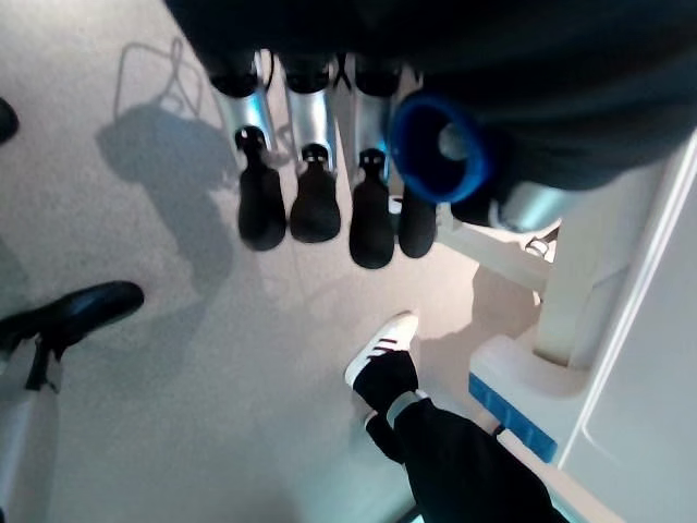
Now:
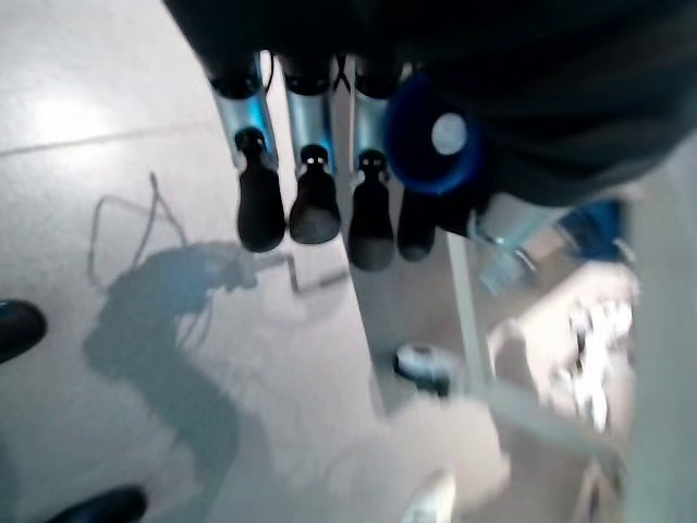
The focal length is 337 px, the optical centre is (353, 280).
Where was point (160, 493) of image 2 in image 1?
[159, 294]
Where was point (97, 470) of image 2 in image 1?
[96, 266]
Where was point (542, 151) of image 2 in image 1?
on the gripper
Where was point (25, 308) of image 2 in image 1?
out of view
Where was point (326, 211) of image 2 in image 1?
on the gripper
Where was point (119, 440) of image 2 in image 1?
[111, 243]
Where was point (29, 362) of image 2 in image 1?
[7, 156]
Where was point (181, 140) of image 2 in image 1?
out of view
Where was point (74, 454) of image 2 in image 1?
[71, 250]
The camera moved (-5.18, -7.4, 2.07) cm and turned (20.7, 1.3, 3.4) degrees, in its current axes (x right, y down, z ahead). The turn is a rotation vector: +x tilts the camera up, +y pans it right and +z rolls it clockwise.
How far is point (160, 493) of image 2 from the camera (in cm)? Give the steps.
Match in image 1: (159, 294)
Lens distortion: small
Corrected for the turn = (159, 294) rotated by (-20.7, -1.3, -3.4) degrees = (135, 438)
Shift in y = 438 - 493 = -55 px
Pixels from centre = 438 - 280 = 158 px
Depth = (focal length * move down - pixels from centre * move ahead) / shift = (337 * (-7.4) - 158 * 2.07) / (-55) = (-2493.8 - 327.06) / (-55) = -2820.86 / (-55) = 51.3 cm
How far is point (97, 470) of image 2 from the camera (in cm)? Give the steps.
Match in image 1: (96, 266)
Lens distortion: small
Corrected for the turn = (96, 266) rotated by (-20.7, -1.3, -3.4) degrees = (71, 410)
Shift in y = 410 - 470 = -60 px
Pixels from centre = 410 - 280 = 130 px
Depth = (focal length * move down - pixels from centre * move ahead) / shift = (337 * (-7.4) - 130 * 2.07) / (-60) = (-2493.8 - 269.1) / (-60) = -2762.9 / (-60) = 46.0 cm
